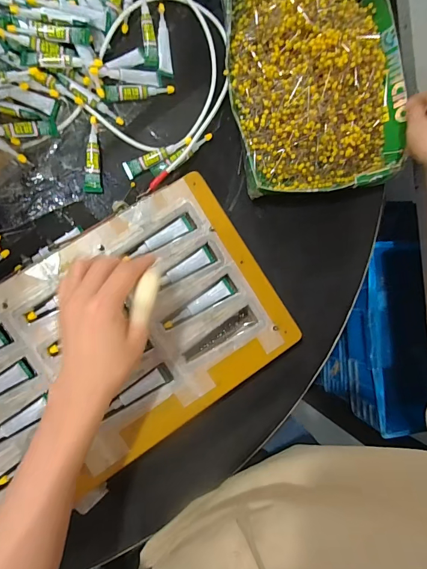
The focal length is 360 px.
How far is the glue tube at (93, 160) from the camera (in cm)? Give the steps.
Opposite edges: (93, 117), (93, 193)
True span ≈ 8.8 cm
Span in the image = 193 - 117 = 76 px
Distance = focal length · true span / span in the image = 360 · 8.8 / 76 = 41.7 cm
